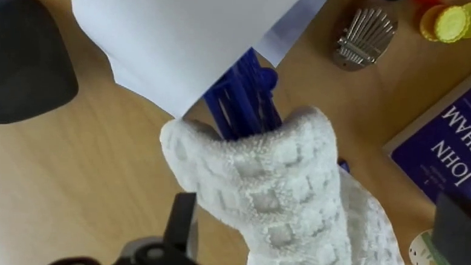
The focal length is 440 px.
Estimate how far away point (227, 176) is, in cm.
20.0
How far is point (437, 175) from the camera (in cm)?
43.7
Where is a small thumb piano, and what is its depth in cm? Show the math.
Position in the image: (365, 34)
Endpoints: (348, 24), (385, 50)
Apparent span = √((385 − 348)² + (50 − 24)²) = 45 px
Physical span ≈ 4.1 cm
Distance from the camera = focal length × physical span / apparent span = 440 × 4.1 / 45 = 40.1 cm
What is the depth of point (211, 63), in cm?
17.7
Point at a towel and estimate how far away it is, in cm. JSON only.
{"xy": [281, 216], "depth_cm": 20.3}
